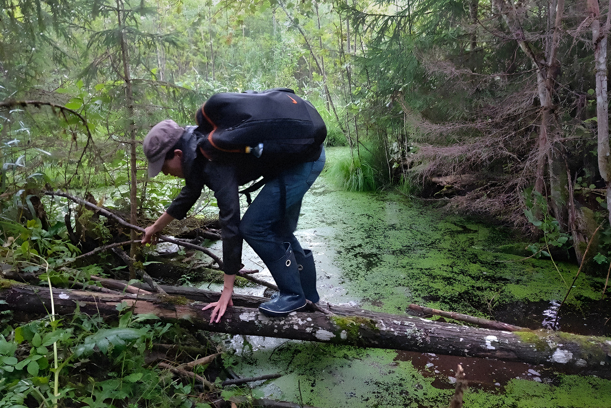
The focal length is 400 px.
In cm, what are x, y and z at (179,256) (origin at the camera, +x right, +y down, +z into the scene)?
(-105, 44, 329)

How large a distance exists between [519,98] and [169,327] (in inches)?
116

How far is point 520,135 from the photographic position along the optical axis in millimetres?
3221

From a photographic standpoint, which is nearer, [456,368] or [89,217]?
[456,368]

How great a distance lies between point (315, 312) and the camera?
2.00 m

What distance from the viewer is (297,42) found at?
777 centimetres

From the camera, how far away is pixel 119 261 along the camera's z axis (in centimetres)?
298

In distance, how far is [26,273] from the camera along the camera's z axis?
2072mm

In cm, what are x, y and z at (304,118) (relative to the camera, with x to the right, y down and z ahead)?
(0, -40, 184)

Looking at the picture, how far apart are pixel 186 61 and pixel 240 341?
7.35 metres

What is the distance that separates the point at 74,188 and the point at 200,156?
184 centimetres

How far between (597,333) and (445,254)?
47.8 inches

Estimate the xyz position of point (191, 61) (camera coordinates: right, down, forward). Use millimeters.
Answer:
(-2449, -3043, 8484)

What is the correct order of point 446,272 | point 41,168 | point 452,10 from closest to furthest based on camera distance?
1. point 41,168
2. point 446,272
3. point 452,10

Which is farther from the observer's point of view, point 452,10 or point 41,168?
point 452,10

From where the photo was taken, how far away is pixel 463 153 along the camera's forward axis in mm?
3303

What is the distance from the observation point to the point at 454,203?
3633 millimetres

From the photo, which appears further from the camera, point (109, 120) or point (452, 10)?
point (452, 10)

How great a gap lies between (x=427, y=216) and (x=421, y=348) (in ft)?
8.52

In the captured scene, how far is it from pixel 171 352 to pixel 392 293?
1.49 m

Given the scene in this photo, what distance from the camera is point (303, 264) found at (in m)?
2.18

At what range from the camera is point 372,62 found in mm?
4441

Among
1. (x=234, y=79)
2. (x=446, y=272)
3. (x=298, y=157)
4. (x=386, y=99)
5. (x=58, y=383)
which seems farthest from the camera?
(x=234, y=79)
